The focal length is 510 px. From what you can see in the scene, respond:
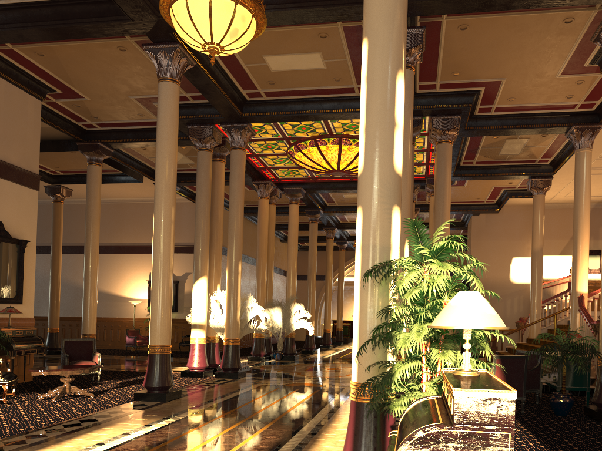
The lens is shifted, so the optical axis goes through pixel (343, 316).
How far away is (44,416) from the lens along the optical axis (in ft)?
23.0

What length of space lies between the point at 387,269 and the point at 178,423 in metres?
4.13

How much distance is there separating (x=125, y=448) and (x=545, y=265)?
62.8 ft

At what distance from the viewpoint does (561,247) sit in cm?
2087

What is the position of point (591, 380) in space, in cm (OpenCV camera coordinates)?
(501, 128, 1022)

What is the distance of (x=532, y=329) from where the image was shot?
15.8 meters

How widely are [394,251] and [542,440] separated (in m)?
3.61

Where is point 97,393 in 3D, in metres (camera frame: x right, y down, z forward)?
(-4.39, 1.39, 9.23)

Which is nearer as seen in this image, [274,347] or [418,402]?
[418,402]

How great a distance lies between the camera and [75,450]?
17.4 feet

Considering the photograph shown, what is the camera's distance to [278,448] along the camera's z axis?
217 inches

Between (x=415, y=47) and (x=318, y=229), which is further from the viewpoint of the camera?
(x=318, y=229)

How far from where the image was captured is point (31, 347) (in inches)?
393

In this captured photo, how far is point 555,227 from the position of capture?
20913 mm

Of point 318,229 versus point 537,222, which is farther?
point 318,229

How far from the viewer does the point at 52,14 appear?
7924mm

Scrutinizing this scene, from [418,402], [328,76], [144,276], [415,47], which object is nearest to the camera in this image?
[418,402]

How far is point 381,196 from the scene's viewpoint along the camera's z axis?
3891 mm

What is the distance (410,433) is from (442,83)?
32.0ft

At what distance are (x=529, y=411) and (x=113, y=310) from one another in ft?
60.2

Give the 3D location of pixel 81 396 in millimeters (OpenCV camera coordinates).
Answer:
(-4487, 1382, 8864)

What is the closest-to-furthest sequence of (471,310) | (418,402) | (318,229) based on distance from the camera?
(471,310) < (418,402) < (318,229)

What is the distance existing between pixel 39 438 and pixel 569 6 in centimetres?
929
